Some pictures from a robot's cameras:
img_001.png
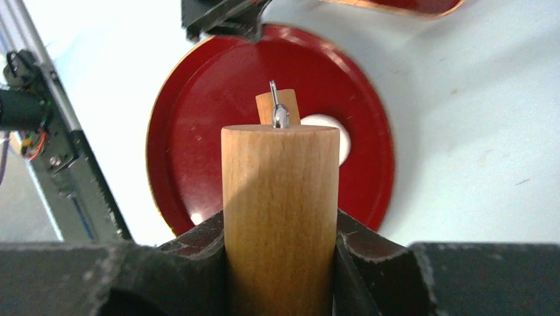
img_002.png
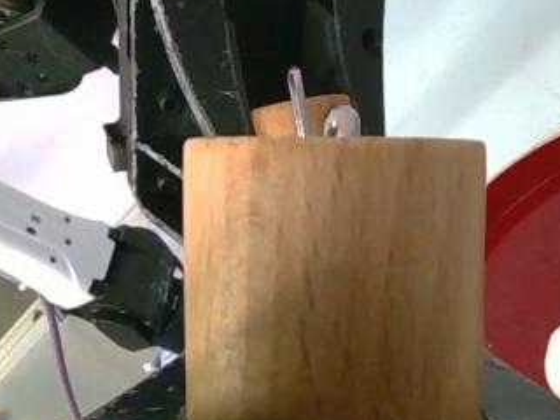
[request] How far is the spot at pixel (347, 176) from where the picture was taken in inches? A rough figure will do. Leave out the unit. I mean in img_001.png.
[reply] 12
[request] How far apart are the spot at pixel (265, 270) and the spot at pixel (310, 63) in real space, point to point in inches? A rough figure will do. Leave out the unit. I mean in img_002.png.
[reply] 7
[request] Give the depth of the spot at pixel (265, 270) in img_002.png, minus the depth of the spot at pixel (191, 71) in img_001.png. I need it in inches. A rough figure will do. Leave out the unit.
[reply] -11
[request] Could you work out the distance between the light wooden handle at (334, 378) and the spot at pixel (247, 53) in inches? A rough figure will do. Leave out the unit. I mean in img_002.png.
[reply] 7
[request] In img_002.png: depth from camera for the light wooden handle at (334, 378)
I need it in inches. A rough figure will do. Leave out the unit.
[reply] 3
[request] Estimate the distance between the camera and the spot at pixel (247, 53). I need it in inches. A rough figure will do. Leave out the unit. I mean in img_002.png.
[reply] 10
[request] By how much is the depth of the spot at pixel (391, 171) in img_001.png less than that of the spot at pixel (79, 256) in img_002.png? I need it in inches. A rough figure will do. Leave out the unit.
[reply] 12
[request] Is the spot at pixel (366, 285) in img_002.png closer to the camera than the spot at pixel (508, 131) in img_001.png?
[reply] yes
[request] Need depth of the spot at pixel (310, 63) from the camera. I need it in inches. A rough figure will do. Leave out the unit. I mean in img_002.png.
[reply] 10
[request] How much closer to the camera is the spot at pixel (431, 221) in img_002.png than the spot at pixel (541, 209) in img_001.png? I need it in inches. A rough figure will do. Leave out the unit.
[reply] 7
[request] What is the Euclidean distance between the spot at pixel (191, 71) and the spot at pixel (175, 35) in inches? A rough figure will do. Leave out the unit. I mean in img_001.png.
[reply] 2
